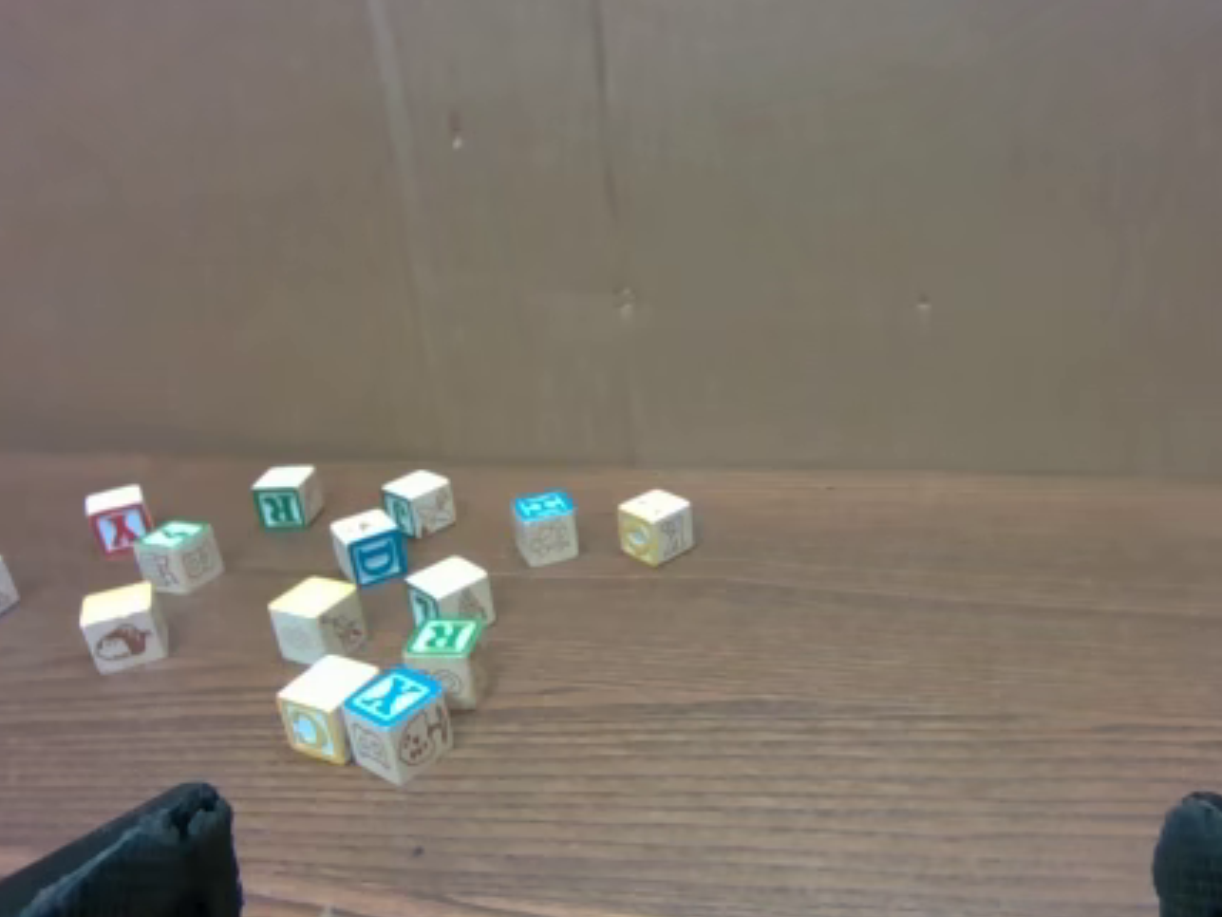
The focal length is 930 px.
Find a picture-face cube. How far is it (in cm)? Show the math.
Location: (400, 730)
Edge pixels: (357, 756), (443, 691)
Size in the image = √((443 − 357)² + (756 − 691)²) = 108 px
True size ≈ 4.3 cm
Distance = focal length × true size / size in the image = 930 × 4.3 / 108 = 37.0 cm
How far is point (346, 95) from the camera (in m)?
0.580
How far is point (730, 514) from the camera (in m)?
0.579
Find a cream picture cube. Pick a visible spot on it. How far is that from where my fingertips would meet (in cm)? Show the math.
Where the fingertips would meet: pixel (715, 839), depth ≈ 9.5 cm
Cream picture cube: pixel (311, 701), depth ≈ 37.5 cm
Forward = object depth − fingertip depth = 37.5 − 9.5 = 28.0 cm
Right of the fingertips ≈ -16.5 cm
Down from the fingertips ≈ 4.7 cm
Straight-line distance = √(forward² + right² + down²) = √(28.0² + (-16.5)² + 4.7²) = 32.8 cm
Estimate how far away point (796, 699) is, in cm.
41.0
